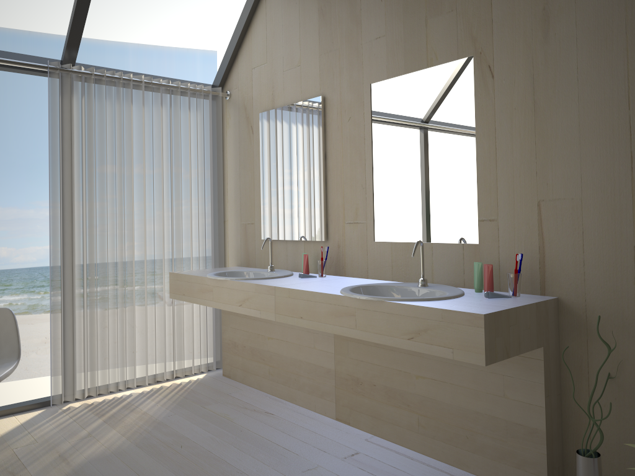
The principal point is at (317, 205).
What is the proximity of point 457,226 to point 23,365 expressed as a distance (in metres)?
12.5

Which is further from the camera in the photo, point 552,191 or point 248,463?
point 248,463

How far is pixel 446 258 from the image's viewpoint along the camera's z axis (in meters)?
2.62

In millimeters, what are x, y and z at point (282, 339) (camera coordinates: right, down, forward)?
(-217, 834, 3392)

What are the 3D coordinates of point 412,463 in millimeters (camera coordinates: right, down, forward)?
(429, 1165, 2476)

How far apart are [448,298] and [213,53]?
13.1m

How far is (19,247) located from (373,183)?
458 inches

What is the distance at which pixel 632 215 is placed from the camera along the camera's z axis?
6.57ft

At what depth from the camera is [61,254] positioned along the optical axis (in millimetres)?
3314

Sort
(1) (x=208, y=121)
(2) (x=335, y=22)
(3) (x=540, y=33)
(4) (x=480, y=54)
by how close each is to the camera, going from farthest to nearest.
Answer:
(1) (x=208, y=121) → (2) (x=335, y=22) → (4) (x=480, y=54) → (3) (x=540, y=33)

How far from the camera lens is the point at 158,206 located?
3763 mm

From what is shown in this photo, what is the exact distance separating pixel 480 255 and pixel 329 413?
129 centimetres

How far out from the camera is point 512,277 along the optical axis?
2.23 metres

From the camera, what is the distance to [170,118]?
383cm

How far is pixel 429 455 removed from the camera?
2.53m

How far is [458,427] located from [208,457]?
117 cm

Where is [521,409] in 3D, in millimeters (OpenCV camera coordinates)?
(812, 817, 2188)

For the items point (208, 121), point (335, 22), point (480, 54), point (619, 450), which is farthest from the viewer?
point (208, 121)

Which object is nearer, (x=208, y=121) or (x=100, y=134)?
(x=100, y=134)

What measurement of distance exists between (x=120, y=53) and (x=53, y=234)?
11222 mm

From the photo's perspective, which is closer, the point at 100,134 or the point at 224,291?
the point at 224,291

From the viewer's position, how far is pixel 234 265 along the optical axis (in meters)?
4.07

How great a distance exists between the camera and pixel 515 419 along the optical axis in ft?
7.24
